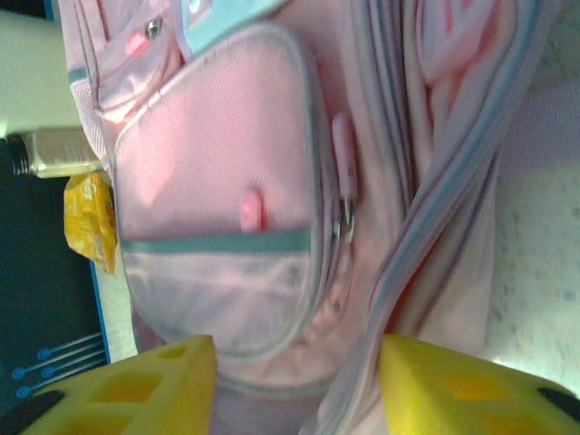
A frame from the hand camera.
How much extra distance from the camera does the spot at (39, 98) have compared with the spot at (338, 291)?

roughly 21.0 centimetres

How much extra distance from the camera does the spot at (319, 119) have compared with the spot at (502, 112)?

roughly 5.8 centimetres

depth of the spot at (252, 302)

roughly 18.4 centimetres

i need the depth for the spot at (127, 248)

roughly 28.5 centimetres

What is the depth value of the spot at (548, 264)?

roughly 13.7 centimetres

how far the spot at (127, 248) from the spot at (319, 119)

roughly 20.7 centimetres

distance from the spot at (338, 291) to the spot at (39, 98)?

roughly 39.1 centimetres

